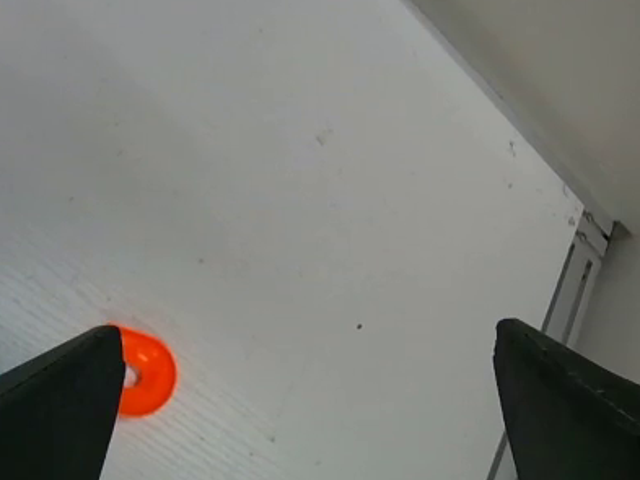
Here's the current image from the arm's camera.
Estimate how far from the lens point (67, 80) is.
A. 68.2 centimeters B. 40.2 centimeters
B
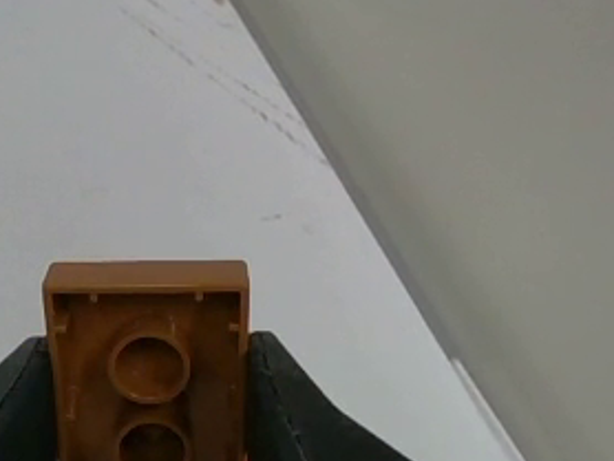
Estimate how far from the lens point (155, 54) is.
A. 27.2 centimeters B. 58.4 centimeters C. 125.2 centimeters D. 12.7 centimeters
B
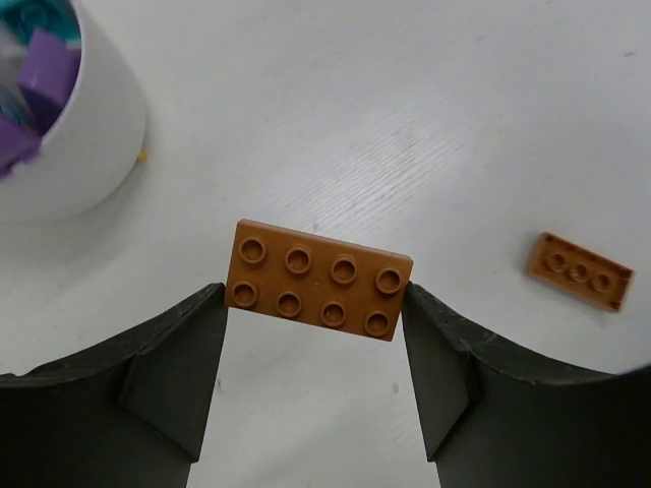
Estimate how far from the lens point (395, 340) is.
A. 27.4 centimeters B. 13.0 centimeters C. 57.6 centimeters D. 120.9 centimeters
A
